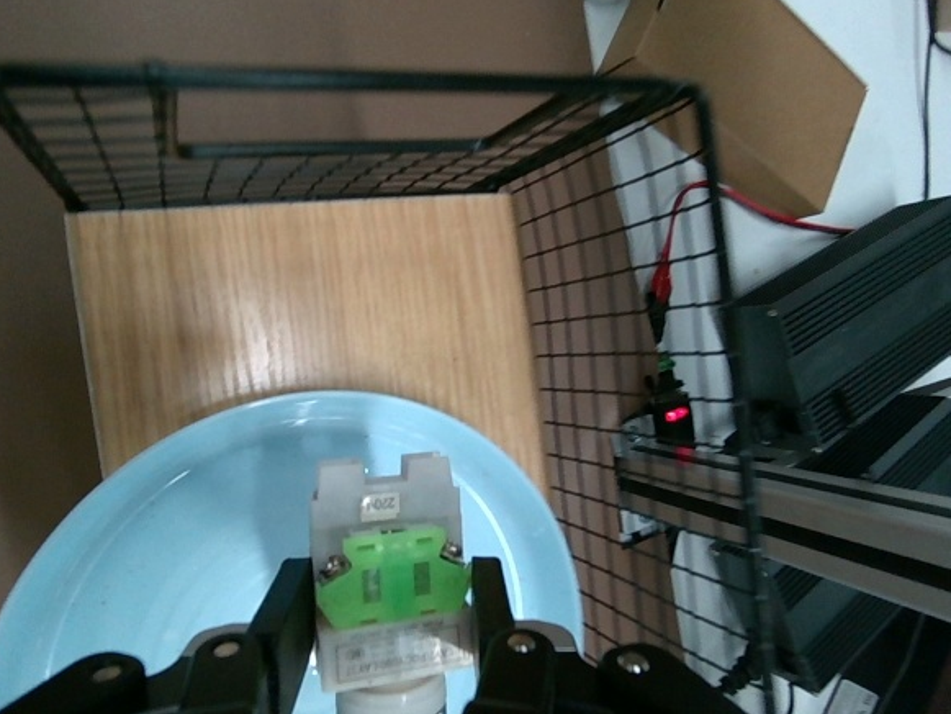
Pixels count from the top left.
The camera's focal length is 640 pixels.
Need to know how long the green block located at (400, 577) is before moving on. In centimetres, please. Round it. approximately 3 cm
